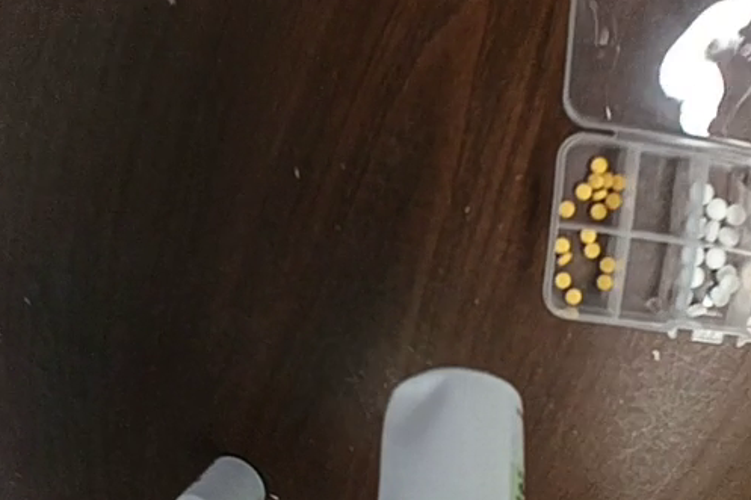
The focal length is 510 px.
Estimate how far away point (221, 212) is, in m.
0.206
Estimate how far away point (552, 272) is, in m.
0.182
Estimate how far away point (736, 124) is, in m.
0.158
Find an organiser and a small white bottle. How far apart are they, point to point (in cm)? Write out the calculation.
Organiser: at (730, 80), depth ≈ 15.5 cm
Small white bottle: at (451, 476), depth ≈ 9.2 cm
Difference across the image ≈ 15.9 cm
Depth difference = 15.5 - 9.2 = 6.3 cm
Total distance = sqrt(difference across the image^2 + depth difference^2) = sqrt(15.9^2 + 6.3^2) = 17.1 cm
